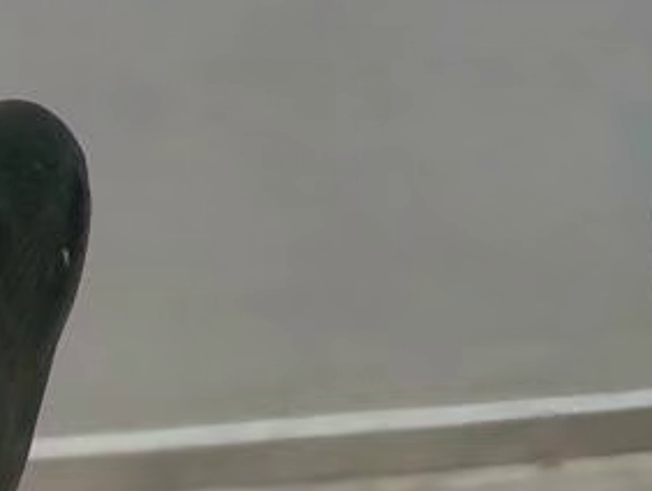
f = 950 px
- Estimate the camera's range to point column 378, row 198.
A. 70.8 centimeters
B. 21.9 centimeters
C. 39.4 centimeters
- A. 70.8 centimeters
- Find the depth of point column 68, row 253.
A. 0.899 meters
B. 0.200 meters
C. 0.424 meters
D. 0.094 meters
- D. 0.094 meters
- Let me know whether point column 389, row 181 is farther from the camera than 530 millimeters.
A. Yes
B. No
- A. Yes
